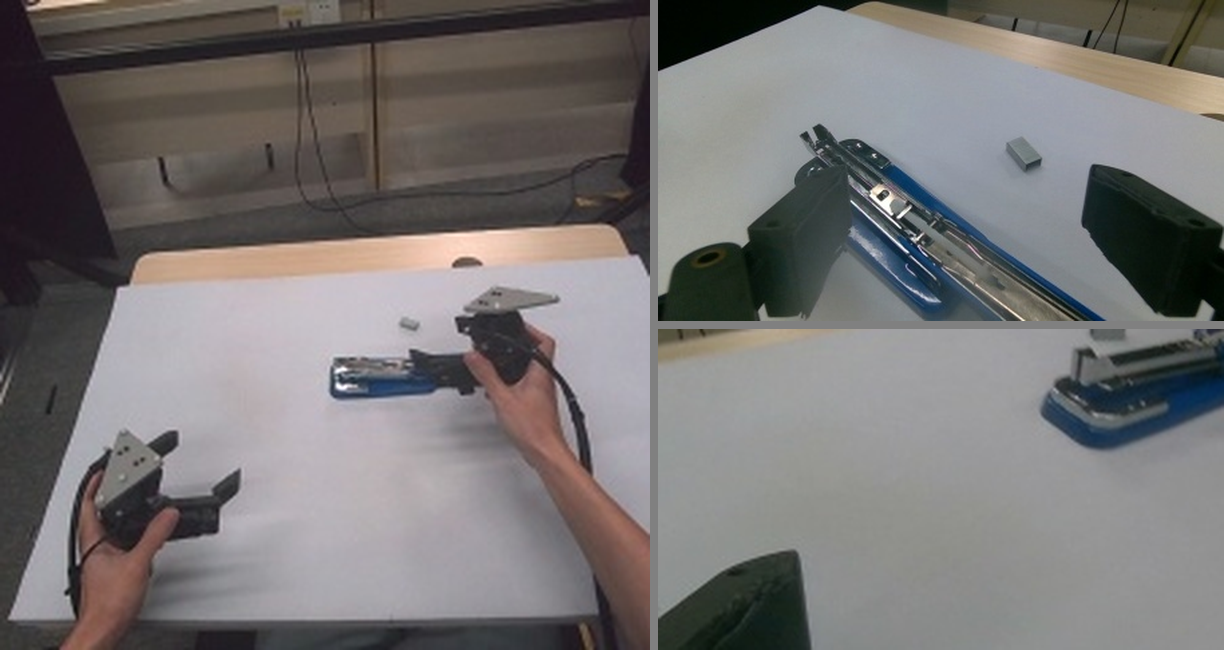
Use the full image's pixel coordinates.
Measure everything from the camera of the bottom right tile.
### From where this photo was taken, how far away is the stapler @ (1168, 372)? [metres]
Roughly 0.287 metres

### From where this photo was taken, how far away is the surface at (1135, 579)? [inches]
Roughly 7.9 inches

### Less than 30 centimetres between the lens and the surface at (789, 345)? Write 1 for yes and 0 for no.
0

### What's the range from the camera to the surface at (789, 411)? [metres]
Roughly 0.320 metres

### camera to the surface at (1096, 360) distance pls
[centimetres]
Roughly 27.0 centimetres

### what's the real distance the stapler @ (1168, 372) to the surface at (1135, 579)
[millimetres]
Roughly 140 millimetres

